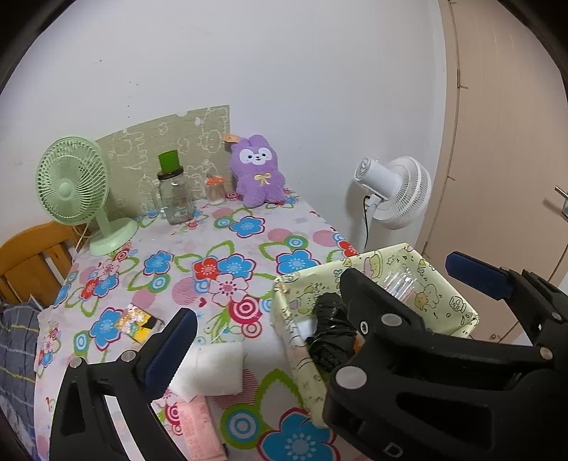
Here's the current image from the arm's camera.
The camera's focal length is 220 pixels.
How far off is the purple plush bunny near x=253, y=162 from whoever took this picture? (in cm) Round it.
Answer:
56 centimeters
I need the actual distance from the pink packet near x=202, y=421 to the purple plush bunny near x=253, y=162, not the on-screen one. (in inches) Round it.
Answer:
22 inches
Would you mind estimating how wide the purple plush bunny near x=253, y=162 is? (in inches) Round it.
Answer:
5 inches
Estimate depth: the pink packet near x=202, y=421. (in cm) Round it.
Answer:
17 centimeters
